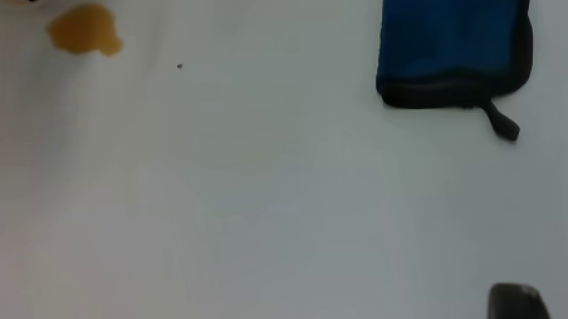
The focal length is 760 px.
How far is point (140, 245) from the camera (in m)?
0.516
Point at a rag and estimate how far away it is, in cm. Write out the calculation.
Pixel: (450, 40)
Edge pixels: (379, 50), (532, 63)
Span in the image = sqrt((532 - 379)^2 + (63 - 50)^2) = 154 px
Real span ≈ 11.3 cm
Depth = focal length * real span / span in the image = 760 * 11.3 / 154 = 55.8 cm
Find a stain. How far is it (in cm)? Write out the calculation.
Pixel: (86, 29)
Edge pixels: (47, 30), (114, 30)
Span in the image = 114 - 47 = 67 px
Real span ≈ 5.5 cm
Depth = focal length * real span / span in the image = 760 * 5.5 / 67 = 62.4 cm
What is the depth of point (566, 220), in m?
0.511
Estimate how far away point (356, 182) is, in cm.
53.3
